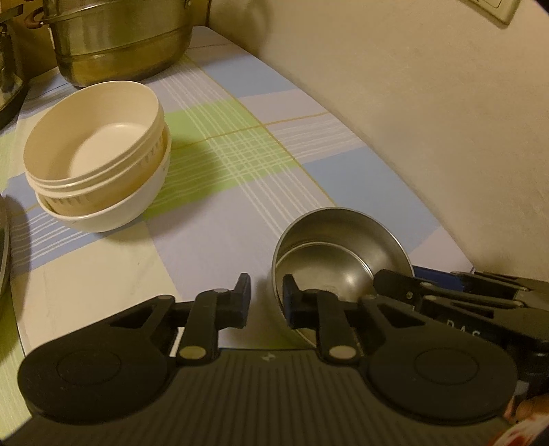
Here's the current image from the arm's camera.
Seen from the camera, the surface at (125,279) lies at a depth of 0.180 m.
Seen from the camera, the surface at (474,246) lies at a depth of 0.249 m.
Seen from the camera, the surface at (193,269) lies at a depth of 0.197 m.
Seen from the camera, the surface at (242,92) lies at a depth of 0.346 m.
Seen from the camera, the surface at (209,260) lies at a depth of 0.204 m.
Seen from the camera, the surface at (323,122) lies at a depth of 0.338 m.
